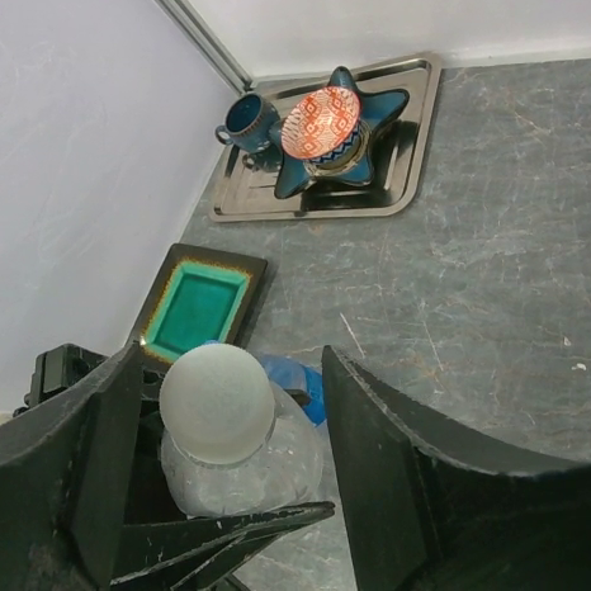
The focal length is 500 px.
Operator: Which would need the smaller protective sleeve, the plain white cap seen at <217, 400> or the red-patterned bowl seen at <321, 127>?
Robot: the plain white cap
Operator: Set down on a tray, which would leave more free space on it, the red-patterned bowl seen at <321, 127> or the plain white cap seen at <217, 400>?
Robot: the plain white cap
